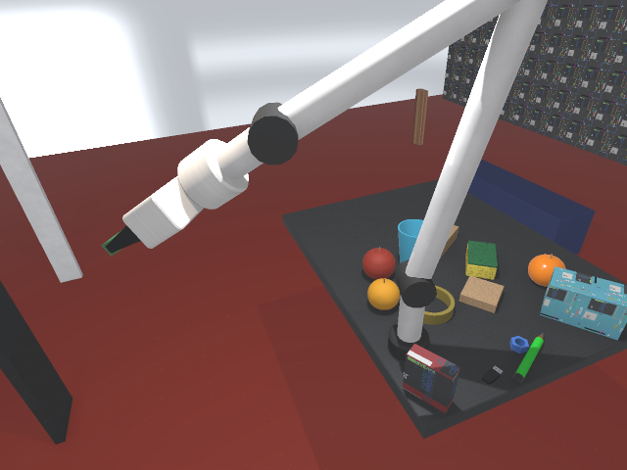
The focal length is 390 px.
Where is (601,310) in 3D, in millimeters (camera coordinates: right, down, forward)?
(502, 133, 673)

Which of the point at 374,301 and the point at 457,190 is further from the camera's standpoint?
the point at 374,301

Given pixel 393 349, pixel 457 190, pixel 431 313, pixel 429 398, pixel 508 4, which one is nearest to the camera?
pixel 508 4

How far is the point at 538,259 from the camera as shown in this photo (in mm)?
796

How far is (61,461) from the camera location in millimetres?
1390

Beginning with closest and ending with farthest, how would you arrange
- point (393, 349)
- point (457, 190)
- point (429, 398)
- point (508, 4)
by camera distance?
point (508, 4), point (457, 190), point (429, 398), point (393, 349)

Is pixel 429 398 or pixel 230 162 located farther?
pixel 429 398

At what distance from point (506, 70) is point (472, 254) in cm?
50.3

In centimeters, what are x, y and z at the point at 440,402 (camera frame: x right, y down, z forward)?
(19.0, 25.2, 57.7)

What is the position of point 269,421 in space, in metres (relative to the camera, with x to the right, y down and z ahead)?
(-0.167, 0.716, 1.479)

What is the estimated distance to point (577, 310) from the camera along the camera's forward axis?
0.70 meters

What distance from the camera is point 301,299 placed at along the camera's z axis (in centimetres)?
206.4

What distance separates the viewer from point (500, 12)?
0.40 m

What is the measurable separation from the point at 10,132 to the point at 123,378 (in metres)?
1.29

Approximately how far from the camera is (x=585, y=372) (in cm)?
159.1

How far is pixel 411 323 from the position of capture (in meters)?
0.63

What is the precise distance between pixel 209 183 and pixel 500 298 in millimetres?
631

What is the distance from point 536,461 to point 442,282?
94.2 centimetres

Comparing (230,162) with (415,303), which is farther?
(415,303)

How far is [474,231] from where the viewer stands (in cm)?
100.4

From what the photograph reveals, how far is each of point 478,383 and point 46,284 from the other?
249.3 centimetres

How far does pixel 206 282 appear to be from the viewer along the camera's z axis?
2.23 m

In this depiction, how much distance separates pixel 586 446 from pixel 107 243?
1.64 metres
